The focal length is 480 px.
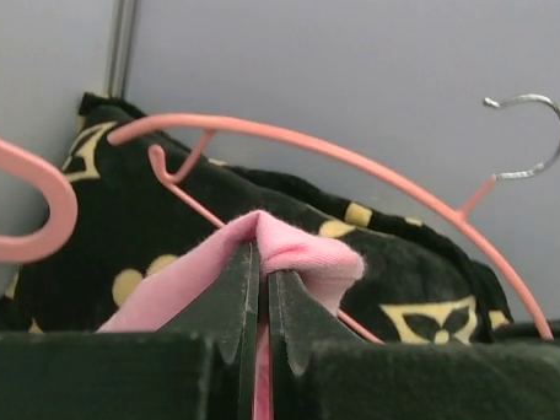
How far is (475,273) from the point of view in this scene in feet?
2.007

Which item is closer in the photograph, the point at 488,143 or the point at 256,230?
the point at 256,230

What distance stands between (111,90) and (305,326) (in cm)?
80.2

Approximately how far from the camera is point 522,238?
2.205ft

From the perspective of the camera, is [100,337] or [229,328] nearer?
[100,337]

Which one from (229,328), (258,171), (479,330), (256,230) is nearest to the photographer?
(229,328)

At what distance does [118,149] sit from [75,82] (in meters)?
0.162

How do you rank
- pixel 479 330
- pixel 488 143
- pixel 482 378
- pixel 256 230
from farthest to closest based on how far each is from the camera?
pixel 488 143
pixel 479 330
pixel 256 230
pixel 482 378

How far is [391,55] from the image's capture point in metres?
0.642

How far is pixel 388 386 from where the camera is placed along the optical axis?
3.2 centimetres

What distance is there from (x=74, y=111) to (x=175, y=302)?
70.3 centimetres

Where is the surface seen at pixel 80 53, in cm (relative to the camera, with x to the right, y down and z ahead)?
(-30.6, -24.0, 71.7)

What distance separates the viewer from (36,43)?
63.6cm

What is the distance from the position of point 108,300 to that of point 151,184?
0.156m

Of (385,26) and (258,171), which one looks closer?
(385,26)

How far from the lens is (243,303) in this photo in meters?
0.096

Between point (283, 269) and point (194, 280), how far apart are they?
39 mm

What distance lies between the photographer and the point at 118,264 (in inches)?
23.30

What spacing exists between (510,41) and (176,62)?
1.580ft

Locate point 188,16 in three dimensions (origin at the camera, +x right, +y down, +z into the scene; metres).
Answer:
(-0.141, -0.297, 0.724)

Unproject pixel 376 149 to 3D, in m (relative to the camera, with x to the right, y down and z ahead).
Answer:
(0.139, -0.088, 0.697)

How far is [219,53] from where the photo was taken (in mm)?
728

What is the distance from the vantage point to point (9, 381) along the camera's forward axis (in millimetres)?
32
